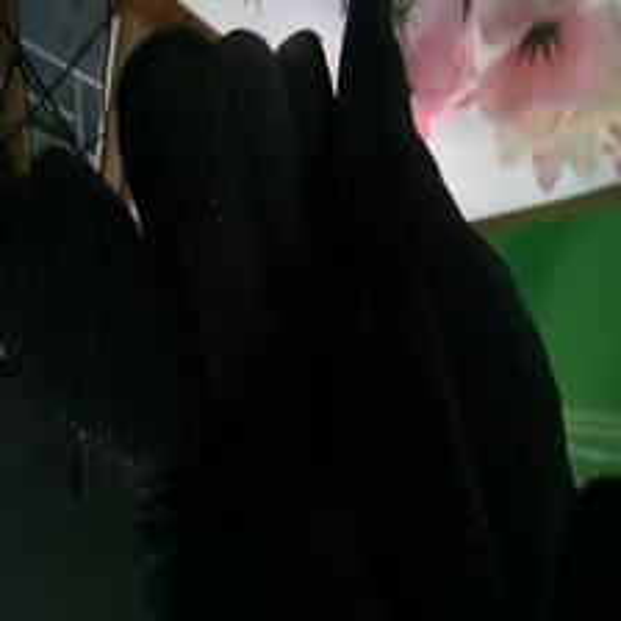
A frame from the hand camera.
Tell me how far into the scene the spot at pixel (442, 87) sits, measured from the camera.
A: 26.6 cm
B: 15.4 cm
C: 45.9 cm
B
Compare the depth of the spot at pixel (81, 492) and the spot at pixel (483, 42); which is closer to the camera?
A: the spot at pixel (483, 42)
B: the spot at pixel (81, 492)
A
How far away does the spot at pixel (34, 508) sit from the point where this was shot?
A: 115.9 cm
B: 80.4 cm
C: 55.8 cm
C
